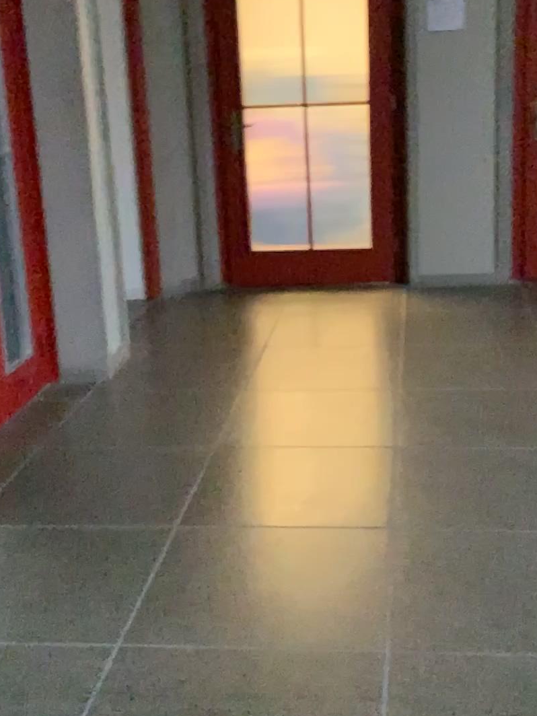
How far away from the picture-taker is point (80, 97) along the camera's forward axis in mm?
4728

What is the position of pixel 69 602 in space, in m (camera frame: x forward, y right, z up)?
(3.01, -0.54, -0.67)

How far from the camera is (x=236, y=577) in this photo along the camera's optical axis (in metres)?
3.11

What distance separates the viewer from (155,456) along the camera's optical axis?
403 cm

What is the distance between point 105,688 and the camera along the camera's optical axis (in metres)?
2.61

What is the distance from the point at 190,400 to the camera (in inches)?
181

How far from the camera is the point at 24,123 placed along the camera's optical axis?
457 cm

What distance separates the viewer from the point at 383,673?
2621 millimetres

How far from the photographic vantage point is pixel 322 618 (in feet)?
9.44

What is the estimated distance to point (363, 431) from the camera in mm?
4166
